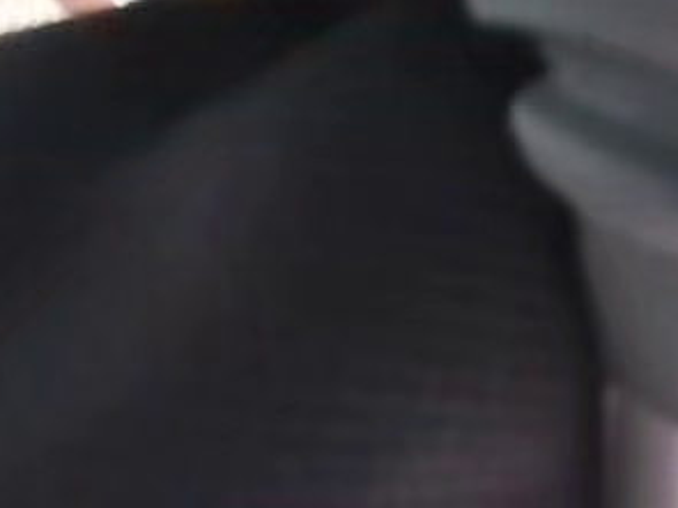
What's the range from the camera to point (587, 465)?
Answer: 80 mm
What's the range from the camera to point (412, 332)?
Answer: 85 mm
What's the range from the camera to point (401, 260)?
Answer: 90 mm
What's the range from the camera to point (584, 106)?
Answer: 69 mm
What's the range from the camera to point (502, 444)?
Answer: 83 mm
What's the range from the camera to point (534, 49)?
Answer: 93 mm
